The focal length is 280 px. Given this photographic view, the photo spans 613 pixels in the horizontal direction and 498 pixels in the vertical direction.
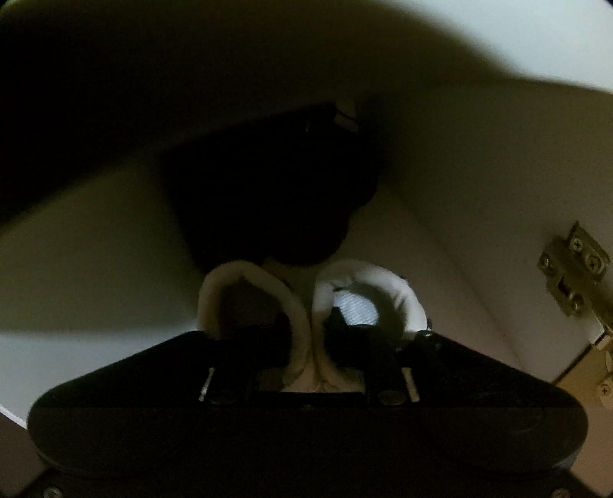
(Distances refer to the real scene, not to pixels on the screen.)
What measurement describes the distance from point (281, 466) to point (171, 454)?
0.021 meters

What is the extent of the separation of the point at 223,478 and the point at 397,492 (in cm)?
2.9

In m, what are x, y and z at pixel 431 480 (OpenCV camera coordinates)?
(0.021, 0.039, 0.035)

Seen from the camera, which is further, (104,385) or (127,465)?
(104,385)

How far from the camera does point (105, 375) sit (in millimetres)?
57

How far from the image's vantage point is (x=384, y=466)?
1.57 inches

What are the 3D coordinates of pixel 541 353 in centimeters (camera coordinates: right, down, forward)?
(19.5, 8.3, 17.1)

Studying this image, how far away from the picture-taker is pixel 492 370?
0.063 meters

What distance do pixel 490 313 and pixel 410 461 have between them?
0.222 m

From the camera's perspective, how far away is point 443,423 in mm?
48

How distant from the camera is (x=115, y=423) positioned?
0.042 metres

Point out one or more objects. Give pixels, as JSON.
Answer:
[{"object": "white sneakers", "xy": [264, 306]}]

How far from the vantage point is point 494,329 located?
0.655ft

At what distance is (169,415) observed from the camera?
1.92 inches

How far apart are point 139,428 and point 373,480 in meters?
0.047

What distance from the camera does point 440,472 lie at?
0.118 feet
